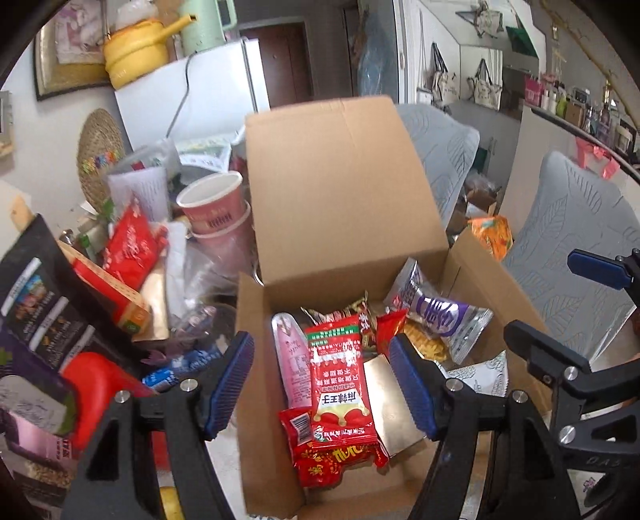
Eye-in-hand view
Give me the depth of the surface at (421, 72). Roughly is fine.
The depth of the surface at (421, 72) is 122 centimetres.

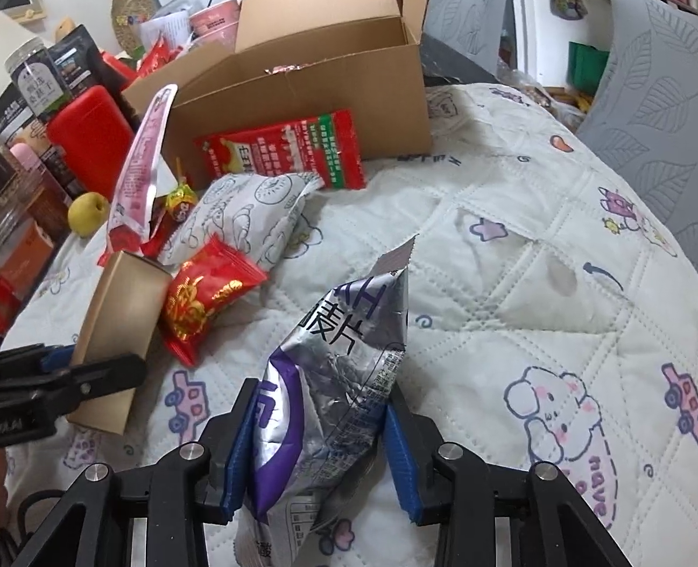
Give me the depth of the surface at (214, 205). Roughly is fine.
The depth of the surface at (214, 205) is 20 centimetres.

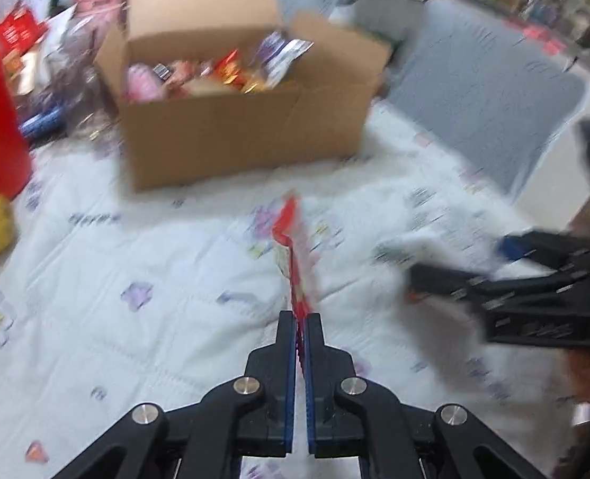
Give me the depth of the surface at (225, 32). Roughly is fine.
The depth of the surface at (225, 32) is 38 centimetres.

